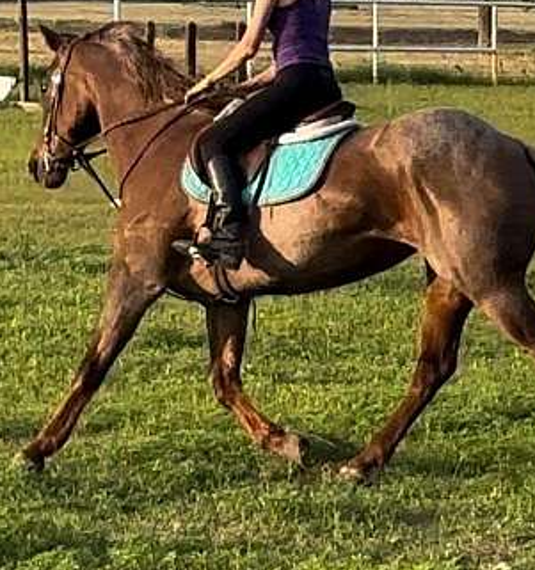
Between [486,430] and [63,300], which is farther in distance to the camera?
[63,300]

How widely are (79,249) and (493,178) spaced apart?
7678 mm

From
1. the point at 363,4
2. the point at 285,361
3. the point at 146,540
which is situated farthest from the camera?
the point at 363,4

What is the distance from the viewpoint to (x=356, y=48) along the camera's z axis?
3332cm

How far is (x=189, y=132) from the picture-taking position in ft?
27.8

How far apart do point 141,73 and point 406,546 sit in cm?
303

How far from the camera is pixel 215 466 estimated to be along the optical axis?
7.91 m

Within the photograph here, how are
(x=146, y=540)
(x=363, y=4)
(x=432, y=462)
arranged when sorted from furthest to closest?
1. (x=363, y=4)
2. (x=432, y=462)
3. (x=146, y=540)

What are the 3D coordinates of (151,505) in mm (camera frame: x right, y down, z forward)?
(-439, 838, 7313)

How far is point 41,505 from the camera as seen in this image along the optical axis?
7.30 metres

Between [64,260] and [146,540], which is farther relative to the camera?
[64,260]

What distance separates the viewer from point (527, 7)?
118ft

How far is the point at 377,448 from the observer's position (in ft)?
25.9

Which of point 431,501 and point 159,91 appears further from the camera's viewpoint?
point 159,91

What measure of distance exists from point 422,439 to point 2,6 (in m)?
40.7

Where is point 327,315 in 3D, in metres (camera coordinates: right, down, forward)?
(0.38, 0.19, 11.80)

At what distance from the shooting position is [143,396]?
937 centimetres

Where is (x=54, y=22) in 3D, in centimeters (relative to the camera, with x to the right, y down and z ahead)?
(-519, -640, 4618)

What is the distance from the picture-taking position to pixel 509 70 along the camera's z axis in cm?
3896

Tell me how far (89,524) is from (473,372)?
11.7ft

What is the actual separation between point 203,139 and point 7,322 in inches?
145

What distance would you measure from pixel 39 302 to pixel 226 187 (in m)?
4.38

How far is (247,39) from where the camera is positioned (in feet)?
26.1
